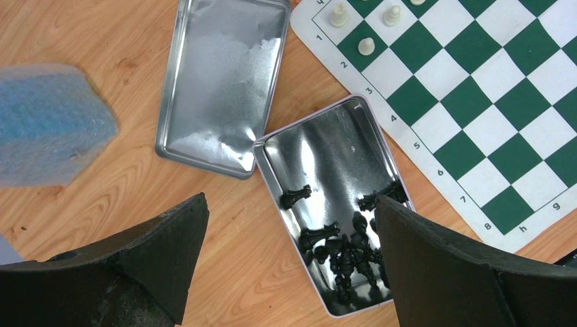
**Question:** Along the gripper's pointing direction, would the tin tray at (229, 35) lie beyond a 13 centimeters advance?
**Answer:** yes

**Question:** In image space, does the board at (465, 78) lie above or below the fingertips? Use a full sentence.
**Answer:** The board at (465, 78) appears above the fingertips in the picture.

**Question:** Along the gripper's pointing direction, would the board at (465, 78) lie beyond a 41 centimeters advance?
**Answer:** no

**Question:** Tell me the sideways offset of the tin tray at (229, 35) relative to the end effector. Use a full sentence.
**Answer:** The off-center distance of the tin tray at (229, 35) from the gripper centerline is 6.8 centimeters left.

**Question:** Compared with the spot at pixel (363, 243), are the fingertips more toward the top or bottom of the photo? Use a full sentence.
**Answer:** The fingertips are nearer the top of the photo than the spot at pixel (363, 243).

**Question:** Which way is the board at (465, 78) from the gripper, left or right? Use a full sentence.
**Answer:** Relative to my fingers, the board at (465, 78) is on my right.

